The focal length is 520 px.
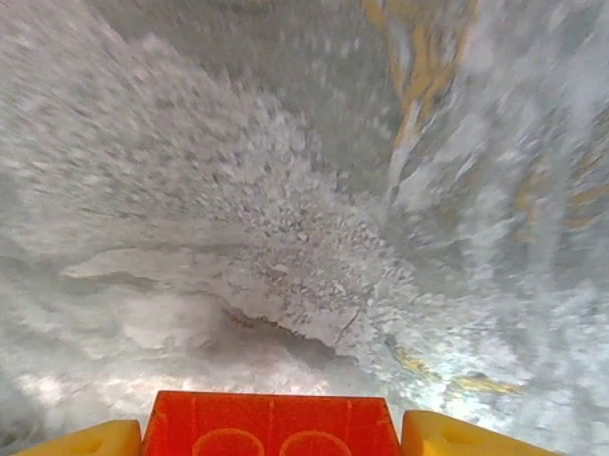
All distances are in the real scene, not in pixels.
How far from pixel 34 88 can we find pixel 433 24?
3.44 inches

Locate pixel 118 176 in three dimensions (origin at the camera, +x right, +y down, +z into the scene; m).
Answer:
(-0.043, -0.012, 0.117)

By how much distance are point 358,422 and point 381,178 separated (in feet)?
0.178

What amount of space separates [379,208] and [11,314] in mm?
93

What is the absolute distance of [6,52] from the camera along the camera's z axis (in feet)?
0.354

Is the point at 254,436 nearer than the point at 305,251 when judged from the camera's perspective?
Yes

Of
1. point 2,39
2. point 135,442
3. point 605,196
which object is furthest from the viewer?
point 605,196

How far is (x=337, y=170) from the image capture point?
4.76 inches

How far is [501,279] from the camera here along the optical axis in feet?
0.430

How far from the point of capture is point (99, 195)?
0.117 meters

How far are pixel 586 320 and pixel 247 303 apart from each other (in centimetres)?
8.6

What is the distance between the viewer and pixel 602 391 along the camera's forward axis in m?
0.142

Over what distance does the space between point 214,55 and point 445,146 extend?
55 mm

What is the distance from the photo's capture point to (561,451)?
0.477 feet

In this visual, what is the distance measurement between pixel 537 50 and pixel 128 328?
4.48 inches

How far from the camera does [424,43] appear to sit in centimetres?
11.6

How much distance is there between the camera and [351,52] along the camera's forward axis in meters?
0.115

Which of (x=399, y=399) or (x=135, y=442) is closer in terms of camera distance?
(x=135, y=442)

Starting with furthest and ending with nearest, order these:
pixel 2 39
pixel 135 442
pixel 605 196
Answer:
pixel 605 196 > pixel 2 39 > pixel 135 442

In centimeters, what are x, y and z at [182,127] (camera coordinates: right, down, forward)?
(-2.7, -2.2, 11.5)

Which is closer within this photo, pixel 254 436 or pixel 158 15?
pixel 254 436

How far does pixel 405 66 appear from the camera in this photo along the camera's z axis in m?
0.117

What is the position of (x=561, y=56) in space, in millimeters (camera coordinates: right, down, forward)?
(56, -37, 119)
